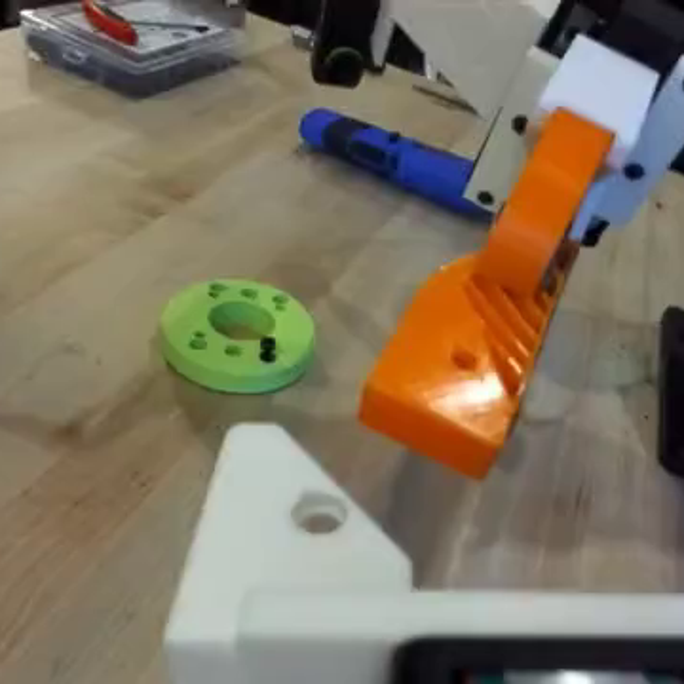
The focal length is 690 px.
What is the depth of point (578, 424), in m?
0.446
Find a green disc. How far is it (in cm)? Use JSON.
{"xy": [238, 335], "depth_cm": 42.1}
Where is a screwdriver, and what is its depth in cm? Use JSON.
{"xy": [384, 158], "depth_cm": 63.2}
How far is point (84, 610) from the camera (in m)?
0.273
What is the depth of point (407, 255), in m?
0.560
